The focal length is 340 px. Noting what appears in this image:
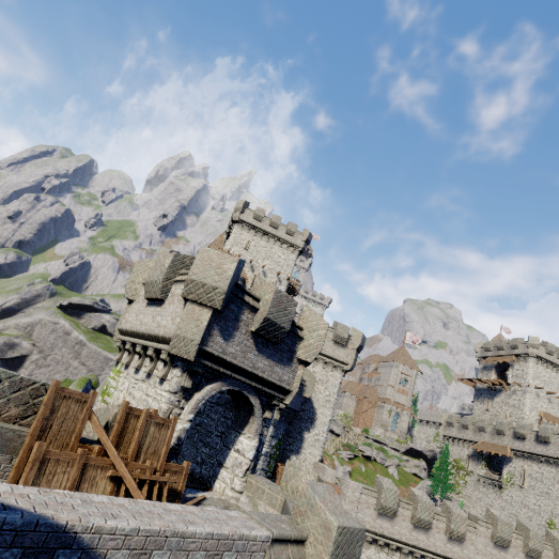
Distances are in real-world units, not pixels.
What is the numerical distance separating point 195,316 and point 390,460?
204 ft

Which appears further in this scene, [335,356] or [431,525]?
[335,356]

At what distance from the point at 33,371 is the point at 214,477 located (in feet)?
207

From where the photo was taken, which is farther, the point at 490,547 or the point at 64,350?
the point at 64,350

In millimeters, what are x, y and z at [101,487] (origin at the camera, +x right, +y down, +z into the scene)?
(-4171, 4877, 7425)

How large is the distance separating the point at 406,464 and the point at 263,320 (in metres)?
66.1

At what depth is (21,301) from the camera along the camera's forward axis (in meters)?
68.6

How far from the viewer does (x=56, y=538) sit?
4.03 meters

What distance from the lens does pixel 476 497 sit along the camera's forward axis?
4887cm

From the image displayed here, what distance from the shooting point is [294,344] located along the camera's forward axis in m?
13.6

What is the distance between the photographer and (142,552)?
4809 millimetres

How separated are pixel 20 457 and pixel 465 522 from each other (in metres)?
30.5

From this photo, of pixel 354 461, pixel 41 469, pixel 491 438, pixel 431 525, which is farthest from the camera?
pixel 354 461

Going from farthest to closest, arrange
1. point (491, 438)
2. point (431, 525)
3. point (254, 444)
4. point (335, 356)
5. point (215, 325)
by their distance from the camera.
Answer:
1. point (491, 438)
2. point (335, 356)
3. point (431, 525)
4. point (254, 444)
5. point (215, 325)

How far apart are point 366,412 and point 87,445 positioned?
239 ft

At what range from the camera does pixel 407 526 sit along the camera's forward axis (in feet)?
80.6

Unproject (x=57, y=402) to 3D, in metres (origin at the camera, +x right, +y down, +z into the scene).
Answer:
(-5.13, 2.85, 7.37)

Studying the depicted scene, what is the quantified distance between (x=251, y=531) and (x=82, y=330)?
223 ft

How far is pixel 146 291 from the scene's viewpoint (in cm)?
1280

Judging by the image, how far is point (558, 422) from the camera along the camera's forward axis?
179 ft

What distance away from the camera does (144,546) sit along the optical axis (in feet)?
15.9

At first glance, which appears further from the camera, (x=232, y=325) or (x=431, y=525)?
(x=431, y=525)

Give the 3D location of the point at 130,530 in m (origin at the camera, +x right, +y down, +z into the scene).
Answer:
(-2.20, 3.72, 4.70)
